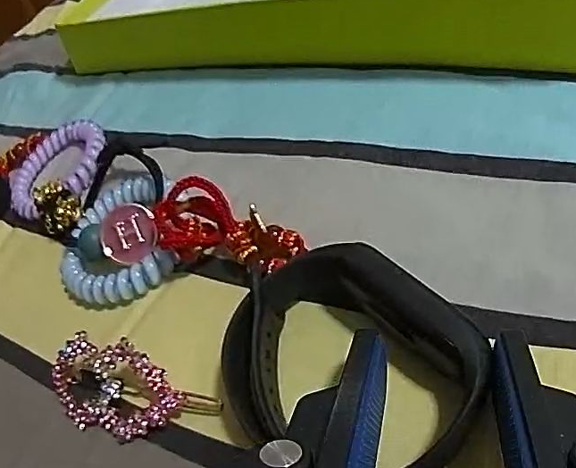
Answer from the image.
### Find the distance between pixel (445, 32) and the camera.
The camera is 0.180 m from pixel (445, 32).

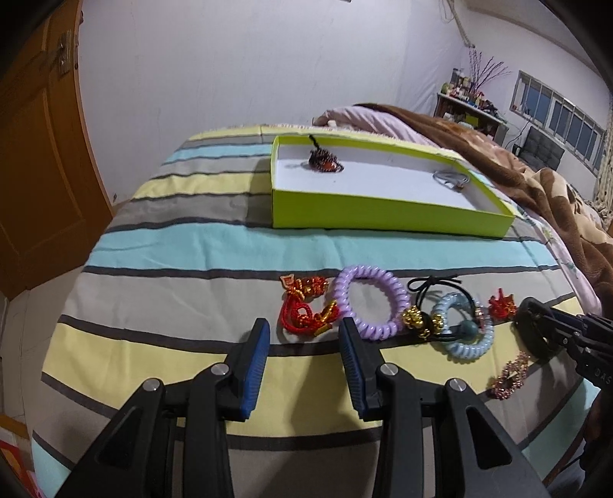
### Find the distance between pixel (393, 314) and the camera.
The camera is 0.139 m from pixel (393, 314).

